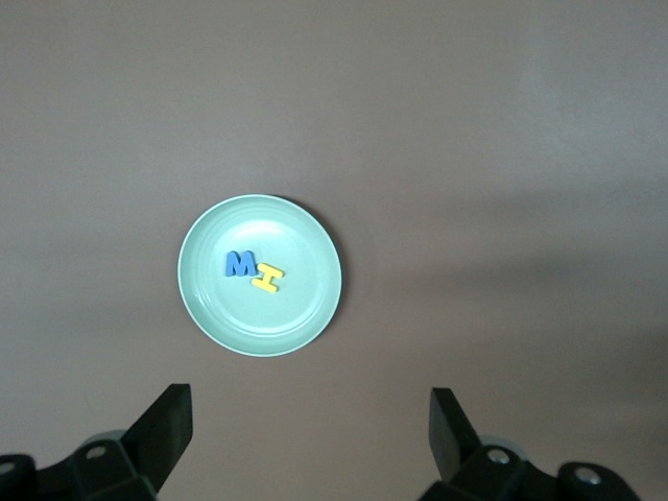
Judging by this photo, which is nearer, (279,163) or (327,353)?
(279,163)

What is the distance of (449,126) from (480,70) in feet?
0.226

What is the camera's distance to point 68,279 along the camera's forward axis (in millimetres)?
533

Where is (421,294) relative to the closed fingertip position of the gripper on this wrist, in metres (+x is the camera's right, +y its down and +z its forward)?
(0.114, -0.013, 0.335)

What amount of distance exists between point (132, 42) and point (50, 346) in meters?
0.414

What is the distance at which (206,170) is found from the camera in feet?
1.621

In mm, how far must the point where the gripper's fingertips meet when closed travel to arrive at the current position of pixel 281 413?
413

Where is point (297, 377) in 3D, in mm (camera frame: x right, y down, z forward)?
(-52, 161, 531)

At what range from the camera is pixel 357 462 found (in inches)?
21.51

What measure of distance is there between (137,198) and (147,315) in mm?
153

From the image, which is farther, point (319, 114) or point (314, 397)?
point (314, 397)

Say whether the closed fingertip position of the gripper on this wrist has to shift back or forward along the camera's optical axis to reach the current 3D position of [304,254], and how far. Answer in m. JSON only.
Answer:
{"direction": "forward", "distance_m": 0.332}

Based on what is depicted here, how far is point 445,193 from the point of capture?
1.563 ft

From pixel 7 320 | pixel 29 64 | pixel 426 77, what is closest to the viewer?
pixel 426 77

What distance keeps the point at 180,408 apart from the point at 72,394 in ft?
1.798

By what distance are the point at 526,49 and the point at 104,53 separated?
489mm

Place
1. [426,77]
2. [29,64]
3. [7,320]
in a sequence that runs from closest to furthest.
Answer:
[426,77], [29,64], [7,320]

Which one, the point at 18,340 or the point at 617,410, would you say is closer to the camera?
the point at 617,410

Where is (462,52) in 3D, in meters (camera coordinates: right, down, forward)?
(0.140, -0.226, 0.449)

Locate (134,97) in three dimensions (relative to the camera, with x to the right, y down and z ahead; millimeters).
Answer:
(-246, -191, 486)

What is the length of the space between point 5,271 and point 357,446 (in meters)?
0.527

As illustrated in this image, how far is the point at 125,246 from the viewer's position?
1.703 feet

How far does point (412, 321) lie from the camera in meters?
0.506

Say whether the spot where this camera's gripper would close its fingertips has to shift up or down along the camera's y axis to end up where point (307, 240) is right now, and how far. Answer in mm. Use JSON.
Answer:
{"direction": "up", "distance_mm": 80}

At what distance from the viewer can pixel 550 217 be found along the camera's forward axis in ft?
1.548

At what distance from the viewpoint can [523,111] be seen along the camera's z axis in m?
0.454

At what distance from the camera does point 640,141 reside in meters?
0.450
